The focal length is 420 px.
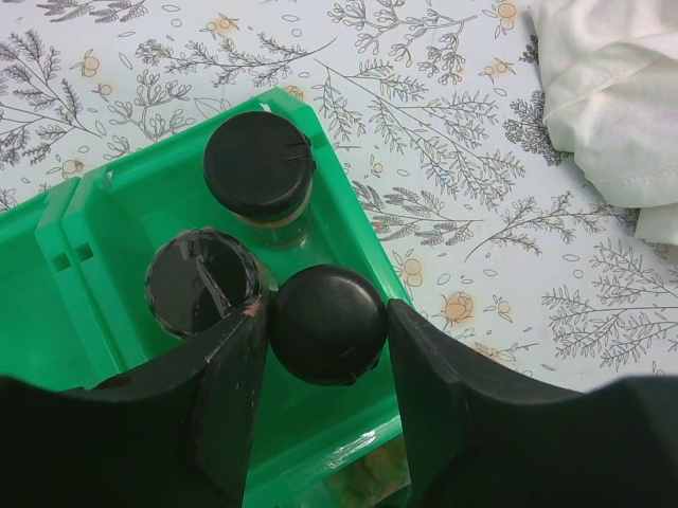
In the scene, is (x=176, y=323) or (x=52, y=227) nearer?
(x=176, y=323)

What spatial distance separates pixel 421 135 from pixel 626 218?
148 mm

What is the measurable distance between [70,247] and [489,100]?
261 mm

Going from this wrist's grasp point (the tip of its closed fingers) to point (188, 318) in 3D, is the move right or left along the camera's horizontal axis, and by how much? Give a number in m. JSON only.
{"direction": "left", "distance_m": 0.049}

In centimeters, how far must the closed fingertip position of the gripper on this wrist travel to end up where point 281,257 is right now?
11.0

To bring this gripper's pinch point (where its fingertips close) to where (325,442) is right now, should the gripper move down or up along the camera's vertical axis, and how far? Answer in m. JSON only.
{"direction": "down", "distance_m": 0.057}

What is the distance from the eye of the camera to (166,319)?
0.15m

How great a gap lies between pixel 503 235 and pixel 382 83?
0.13 m

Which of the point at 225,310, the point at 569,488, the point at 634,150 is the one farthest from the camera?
the point at 634,150

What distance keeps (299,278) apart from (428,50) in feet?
0.70

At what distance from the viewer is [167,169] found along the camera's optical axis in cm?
22.3

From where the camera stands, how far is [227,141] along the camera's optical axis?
0.15m

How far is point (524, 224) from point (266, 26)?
8.46 inches

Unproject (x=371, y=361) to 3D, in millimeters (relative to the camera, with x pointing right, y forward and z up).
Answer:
(14, 139, -35)

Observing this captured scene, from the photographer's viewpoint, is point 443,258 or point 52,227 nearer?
point 52,227

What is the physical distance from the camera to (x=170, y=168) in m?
0.22

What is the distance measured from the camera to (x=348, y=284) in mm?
143

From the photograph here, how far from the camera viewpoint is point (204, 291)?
14.7cm

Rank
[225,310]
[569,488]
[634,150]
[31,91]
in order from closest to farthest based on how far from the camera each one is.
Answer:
[569,488], [225,310], [634,150], [31,91]

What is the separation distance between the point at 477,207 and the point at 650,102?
0.369 ft

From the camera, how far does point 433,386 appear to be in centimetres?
8.4

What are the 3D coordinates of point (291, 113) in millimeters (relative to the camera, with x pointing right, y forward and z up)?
(-18, 195, 68)

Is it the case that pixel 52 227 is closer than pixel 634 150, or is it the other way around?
pixel 52 227

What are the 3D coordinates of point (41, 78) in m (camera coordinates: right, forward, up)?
(-0.185, 0.263, 0.115)

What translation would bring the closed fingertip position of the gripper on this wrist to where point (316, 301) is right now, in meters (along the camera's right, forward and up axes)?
(-0.004, -0.008, 0.003)

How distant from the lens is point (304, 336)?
0.14 m

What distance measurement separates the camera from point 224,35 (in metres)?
0.27
